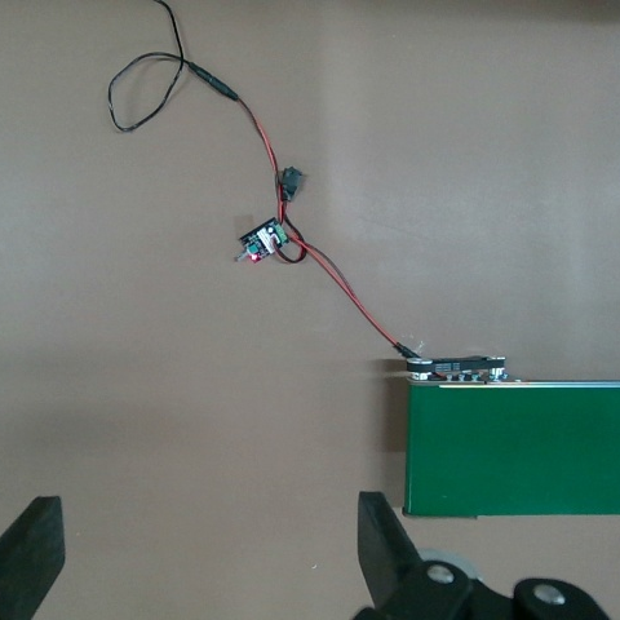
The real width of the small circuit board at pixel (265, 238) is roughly 37 millimeters.
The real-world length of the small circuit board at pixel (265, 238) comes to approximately 63 millimeters.
